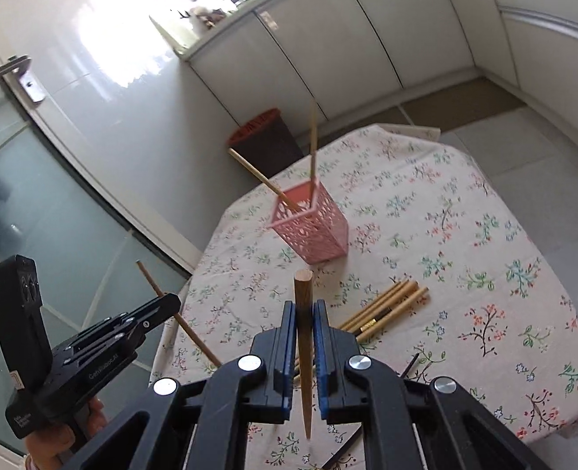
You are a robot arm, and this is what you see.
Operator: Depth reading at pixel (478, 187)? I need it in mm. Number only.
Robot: 317
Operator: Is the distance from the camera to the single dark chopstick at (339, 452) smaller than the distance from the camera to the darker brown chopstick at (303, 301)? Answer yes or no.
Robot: No.
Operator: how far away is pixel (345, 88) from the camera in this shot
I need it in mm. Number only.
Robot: 1110
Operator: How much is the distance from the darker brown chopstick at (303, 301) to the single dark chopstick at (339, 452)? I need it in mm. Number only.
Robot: 216
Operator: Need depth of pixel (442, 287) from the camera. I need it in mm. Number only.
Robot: 270
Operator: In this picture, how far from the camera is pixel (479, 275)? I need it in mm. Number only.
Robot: 248
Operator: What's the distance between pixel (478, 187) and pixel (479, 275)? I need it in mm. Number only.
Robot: 146
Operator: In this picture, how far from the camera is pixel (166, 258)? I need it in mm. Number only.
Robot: 595
